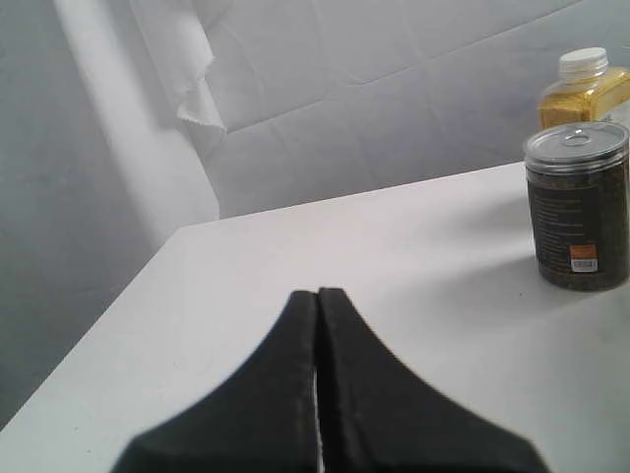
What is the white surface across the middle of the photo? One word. Table
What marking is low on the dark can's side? There is a small orange and white patch low on its side.
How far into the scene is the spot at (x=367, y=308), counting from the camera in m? 0.458 m
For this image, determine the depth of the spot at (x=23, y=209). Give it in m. 0.880 m
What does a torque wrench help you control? How tightly a bolt is turned
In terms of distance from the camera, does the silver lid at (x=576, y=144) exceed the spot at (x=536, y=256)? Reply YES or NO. NO
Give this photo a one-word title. Containers
